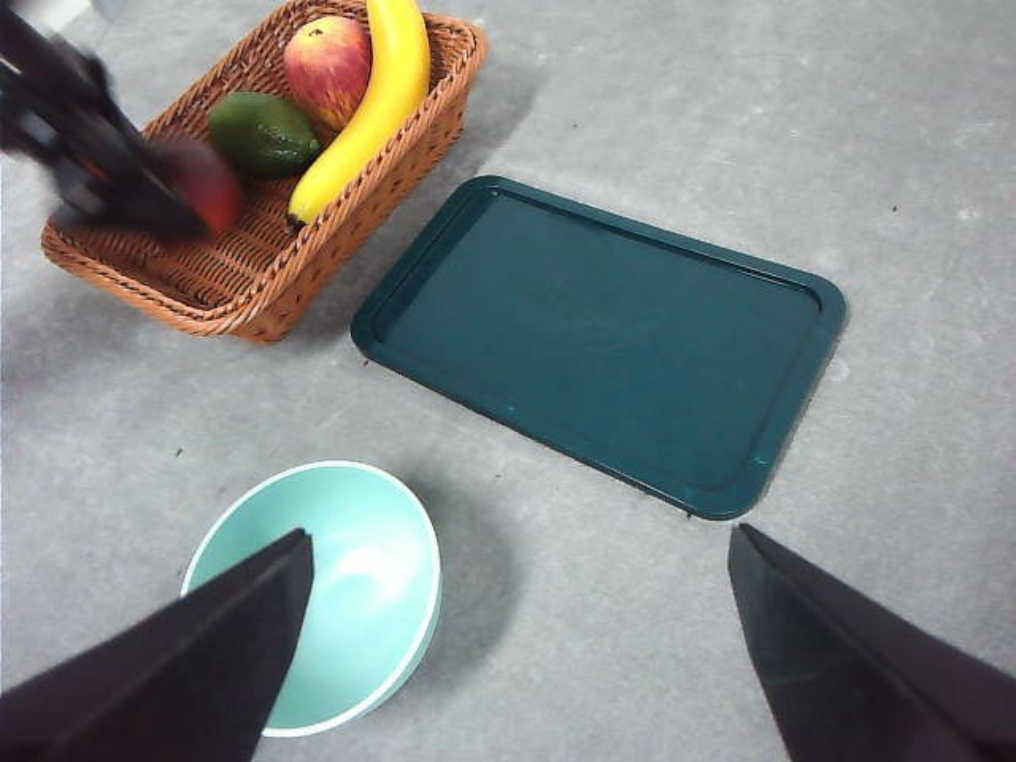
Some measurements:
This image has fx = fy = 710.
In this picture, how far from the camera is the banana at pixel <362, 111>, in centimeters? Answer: 48.4
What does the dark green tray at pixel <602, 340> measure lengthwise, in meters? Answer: 0.269
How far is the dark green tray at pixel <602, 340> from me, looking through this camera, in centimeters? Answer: 42.2
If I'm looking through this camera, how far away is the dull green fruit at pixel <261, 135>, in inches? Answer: 19.5
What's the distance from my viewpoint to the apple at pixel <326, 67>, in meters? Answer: 0.499
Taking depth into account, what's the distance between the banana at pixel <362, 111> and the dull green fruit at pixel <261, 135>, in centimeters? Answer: 7.4
